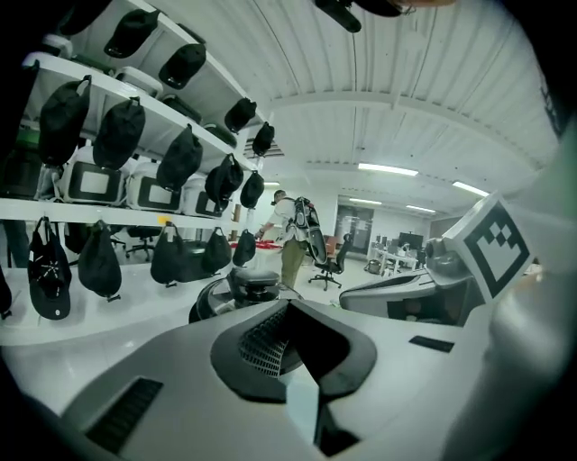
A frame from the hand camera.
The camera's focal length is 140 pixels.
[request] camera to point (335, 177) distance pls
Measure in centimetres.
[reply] 401.5 centimetres
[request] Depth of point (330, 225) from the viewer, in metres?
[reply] 4.565 metres
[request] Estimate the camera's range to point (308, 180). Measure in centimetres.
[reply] 444.2 centimetres
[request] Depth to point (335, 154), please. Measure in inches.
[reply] 111.8 inches
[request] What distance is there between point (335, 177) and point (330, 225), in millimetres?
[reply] 1594 millimetres
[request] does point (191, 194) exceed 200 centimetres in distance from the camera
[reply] no
